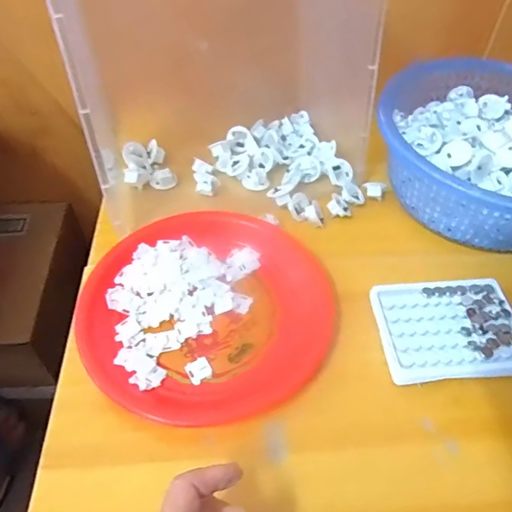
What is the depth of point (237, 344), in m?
0.436
